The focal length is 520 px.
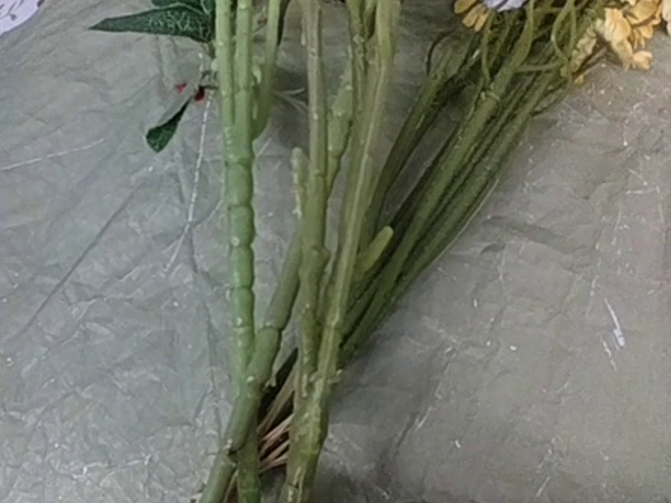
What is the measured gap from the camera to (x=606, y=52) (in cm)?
12.5

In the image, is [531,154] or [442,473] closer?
[442,473]

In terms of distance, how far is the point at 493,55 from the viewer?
118 mm

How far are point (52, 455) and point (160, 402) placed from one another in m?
0.04

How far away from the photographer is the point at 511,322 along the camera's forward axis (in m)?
0.11

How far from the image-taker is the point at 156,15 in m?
0.16

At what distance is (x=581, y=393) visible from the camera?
0.10 meters

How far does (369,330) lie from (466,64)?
0.07 m

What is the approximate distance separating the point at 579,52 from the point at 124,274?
137 mm

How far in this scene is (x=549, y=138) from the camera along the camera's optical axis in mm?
128

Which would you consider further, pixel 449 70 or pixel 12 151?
pixel 12 151

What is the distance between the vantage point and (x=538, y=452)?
0.10 m

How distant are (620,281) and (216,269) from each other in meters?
0.10

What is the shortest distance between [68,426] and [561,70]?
0.522ft

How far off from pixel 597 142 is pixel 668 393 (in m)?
0.07

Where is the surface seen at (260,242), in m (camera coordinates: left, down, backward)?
(0.019, -0.002, -0.130)

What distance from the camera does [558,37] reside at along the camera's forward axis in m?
0.11

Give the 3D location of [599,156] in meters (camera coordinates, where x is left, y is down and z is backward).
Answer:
(-0.070, -0.025, -0.123)

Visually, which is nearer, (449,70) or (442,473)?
(442,473)

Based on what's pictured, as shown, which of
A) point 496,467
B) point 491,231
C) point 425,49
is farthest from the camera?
point 425,49

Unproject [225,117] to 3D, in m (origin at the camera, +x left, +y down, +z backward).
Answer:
(0.025, -0.031, -0.115)

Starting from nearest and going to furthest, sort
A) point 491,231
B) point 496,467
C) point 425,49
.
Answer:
point 496,467
point 491,231
point 425,49

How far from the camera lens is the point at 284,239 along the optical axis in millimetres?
129
